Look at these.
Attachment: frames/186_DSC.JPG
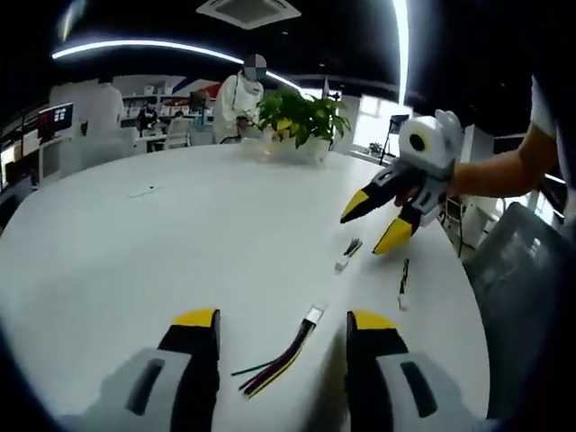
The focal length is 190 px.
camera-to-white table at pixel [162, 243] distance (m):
0.179
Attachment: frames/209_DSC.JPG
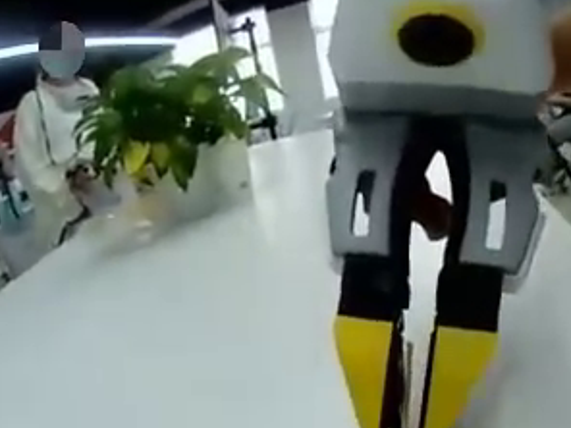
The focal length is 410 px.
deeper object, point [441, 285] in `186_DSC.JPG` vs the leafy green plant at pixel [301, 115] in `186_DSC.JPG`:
leafy green plant at pixel [301, 115] in `186_DSC.JPG`
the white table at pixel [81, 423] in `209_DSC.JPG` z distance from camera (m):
0.251
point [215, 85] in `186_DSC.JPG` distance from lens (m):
4.439
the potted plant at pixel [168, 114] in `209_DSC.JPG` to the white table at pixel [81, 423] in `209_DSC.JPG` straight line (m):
0.531
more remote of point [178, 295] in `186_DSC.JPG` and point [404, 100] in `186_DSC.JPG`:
point [404, 100] in `186_DSC.JPG`
